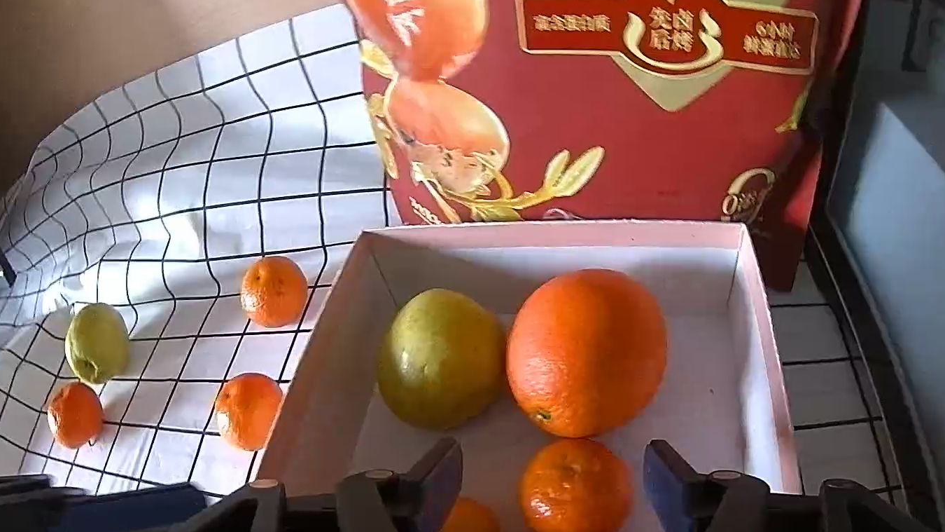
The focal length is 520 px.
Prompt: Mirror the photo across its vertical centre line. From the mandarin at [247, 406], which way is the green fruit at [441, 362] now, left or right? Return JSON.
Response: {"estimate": "left"}

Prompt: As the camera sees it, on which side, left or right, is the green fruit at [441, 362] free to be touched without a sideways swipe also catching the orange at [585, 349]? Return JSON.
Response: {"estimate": "left"}

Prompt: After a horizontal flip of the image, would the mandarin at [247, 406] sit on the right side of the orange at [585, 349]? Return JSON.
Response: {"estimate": "yes"}

